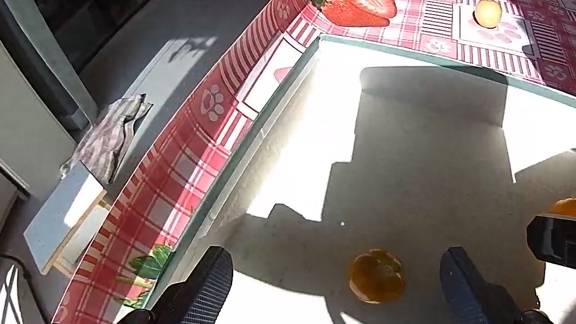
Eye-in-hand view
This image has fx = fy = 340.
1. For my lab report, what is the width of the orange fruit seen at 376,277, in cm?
2.1 cm
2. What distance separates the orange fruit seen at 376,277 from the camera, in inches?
4.7 in
